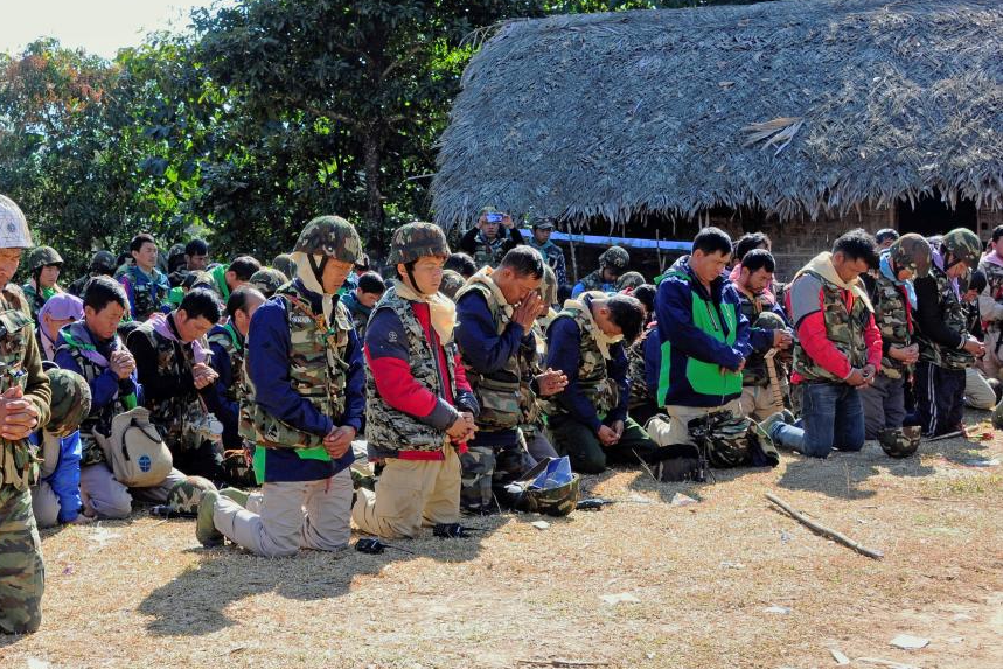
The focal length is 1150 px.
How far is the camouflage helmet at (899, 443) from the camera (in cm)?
956.2
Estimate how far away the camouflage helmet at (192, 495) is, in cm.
804.7
